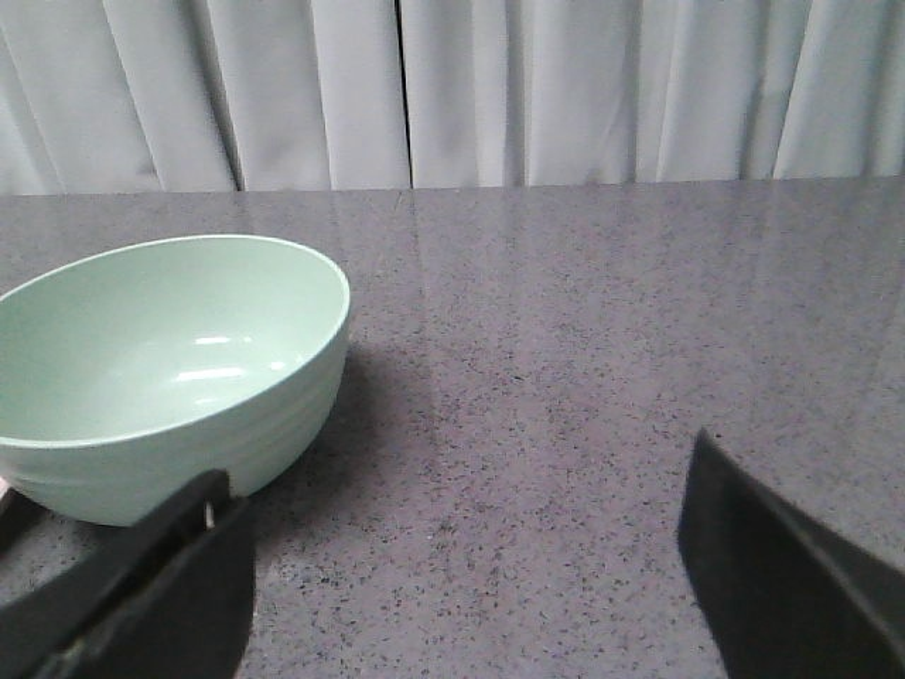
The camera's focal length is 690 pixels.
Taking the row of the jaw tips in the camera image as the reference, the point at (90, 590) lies below it.
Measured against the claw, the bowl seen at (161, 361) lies left.
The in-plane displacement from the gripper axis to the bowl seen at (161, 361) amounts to 19 centimetres left and 11 centimetres down.
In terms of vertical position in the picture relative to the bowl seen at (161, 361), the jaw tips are further down.
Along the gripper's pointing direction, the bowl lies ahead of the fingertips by 31 centimetres.
